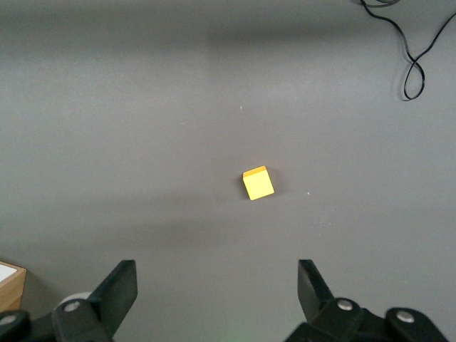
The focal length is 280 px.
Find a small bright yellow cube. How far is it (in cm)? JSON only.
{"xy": [257, 181], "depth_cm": 54.8}
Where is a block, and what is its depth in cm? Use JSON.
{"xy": [11, 274], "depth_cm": 64.5}
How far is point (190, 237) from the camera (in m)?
0.639
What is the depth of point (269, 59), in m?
0.552
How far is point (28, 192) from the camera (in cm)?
63.6
